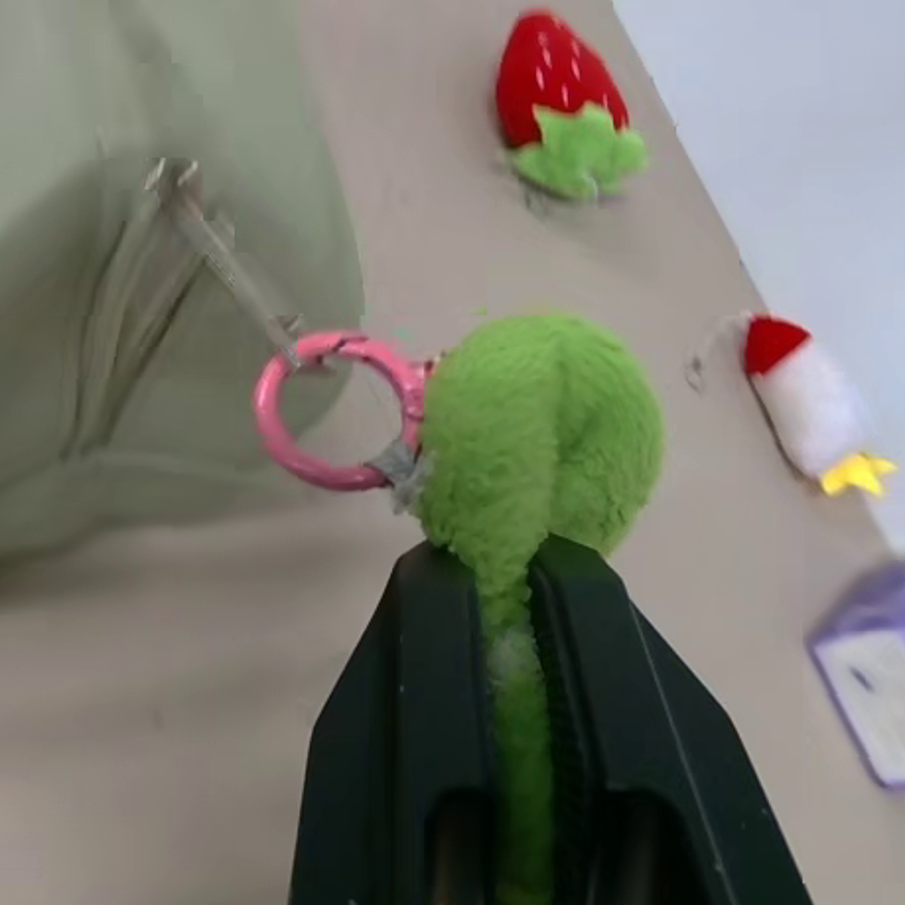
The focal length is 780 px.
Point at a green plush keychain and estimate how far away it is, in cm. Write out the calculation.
Location: (541, 428)
Endpoints: (498, 875), (555, 314)
Apparent span = √((555 - 498)² + (875 - 314)²) = 564 px
Physical span ≈ 6.0 cm
Distance = focal length × physical span / apparent span = 780 × 6.0 / 564 = 8.3 cm
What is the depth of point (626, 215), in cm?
48.5
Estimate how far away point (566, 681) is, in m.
0.069
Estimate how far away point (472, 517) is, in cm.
8.5
